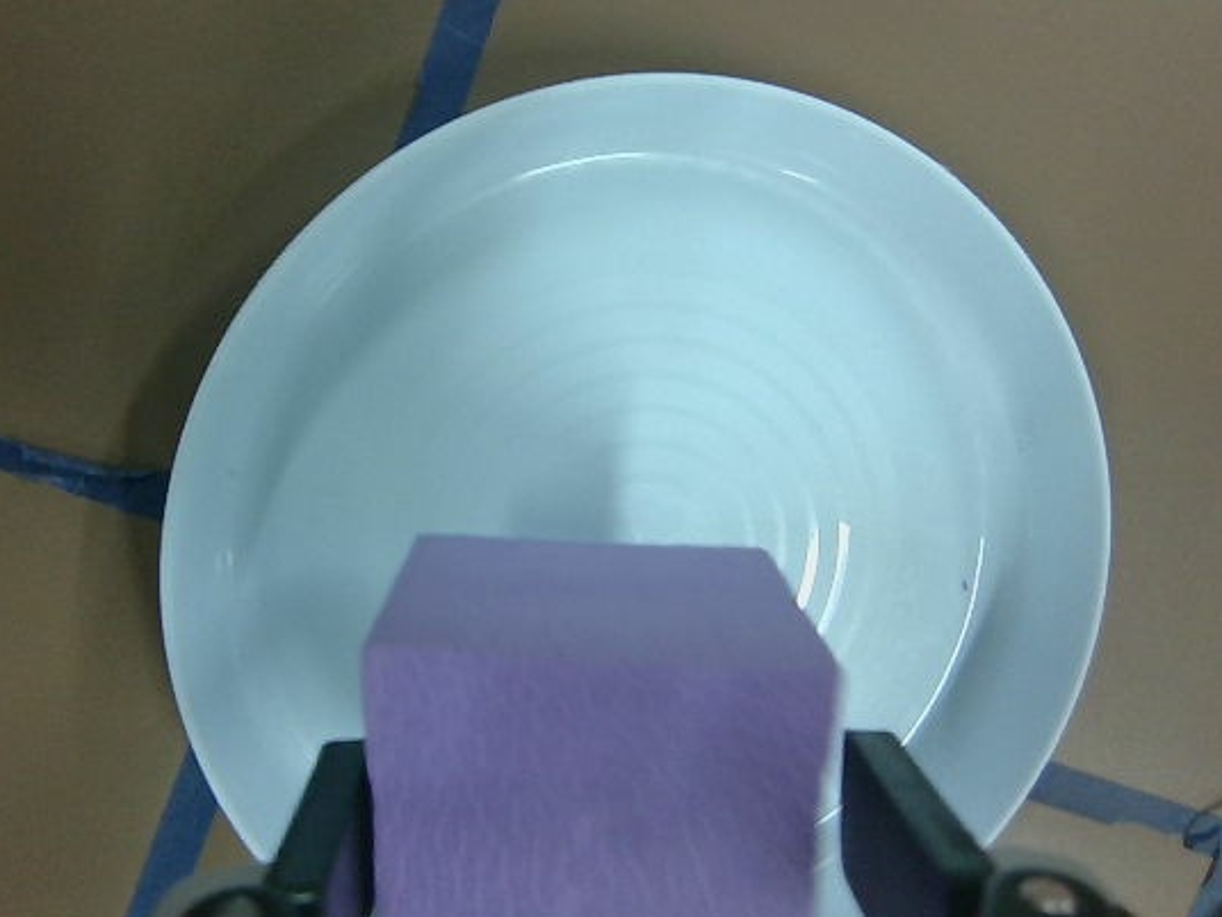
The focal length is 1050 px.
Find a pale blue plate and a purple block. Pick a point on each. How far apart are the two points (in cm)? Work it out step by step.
Pale blue plate: at (705, 402), depth ~ 21.6 cm
Purple block: at (593, 744), depth ~ 13.4 cm
Difference across the image ~ 5.1 cm
Depth difference = 21.6 - 13.4 = 8.2 cm
Straight-line distance = sqrt(difference across the image**2 + depth difference**2) = sqrt(5.1**2 + 8.2**2) = 9.7 cm
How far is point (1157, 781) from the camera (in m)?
0.251
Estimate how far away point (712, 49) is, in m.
0.212
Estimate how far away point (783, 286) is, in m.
0.214
